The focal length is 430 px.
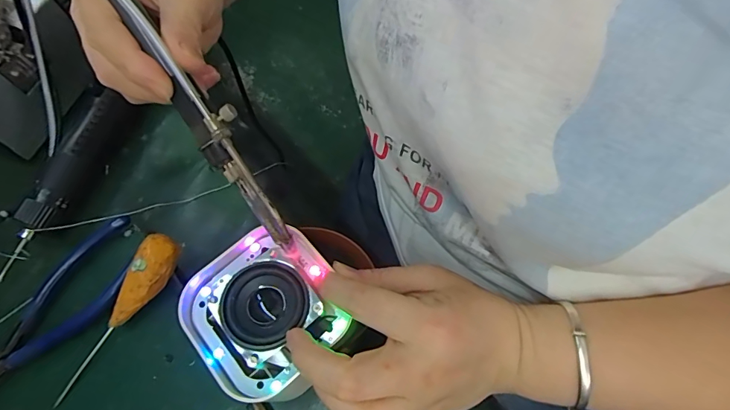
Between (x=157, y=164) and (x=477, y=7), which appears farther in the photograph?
(x=157, y=164)

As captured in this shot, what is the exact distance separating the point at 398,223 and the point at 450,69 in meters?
0.20

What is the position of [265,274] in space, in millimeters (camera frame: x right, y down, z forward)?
(-59, 42, 256)

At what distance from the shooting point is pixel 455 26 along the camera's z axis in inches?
8.02

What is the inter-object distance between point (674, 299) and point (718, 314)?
2.1 cm

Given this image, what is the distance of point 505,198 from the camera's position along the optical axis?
20.4cm

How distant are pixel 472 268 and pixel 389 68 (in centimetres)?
17.7

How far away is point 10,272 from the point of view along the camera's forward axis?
0.33 m

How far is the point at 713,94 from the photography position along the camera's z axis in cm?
13.7

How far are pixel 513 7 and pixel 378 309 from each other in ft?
0.50

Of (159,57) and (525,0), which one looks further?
(159,57)

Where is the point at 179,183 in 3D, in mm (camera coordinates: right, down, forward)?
(-156, -18, 363)

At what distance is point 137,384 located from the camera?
27.3cm

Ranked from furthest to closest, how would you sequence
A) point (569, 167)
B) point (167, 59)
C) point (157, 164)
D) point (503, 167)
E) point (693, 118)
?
point (157, 164), point (167, 59), point (503, 167), point (569, 167), point (693, 118)

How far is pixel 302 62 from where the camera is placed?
134.0 cm

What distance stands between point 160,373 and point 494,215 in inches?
9.07

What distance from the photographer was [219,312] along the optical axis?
0.805 ft

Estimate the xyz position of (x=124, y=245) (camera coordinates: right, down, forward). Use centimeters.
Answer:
(-18.2, 3.1, 32.6)

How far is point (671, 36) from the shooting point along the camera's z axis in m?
0.14

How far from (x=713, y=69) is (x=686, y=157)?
0.03 metres

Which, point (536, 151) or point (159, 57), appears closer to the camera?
point (536, 151)

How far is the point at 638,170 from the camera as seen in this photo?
16.0 centimetres

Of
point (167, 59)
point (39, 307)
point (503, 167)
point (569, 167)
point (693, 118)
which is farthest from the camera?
point (39, 307)
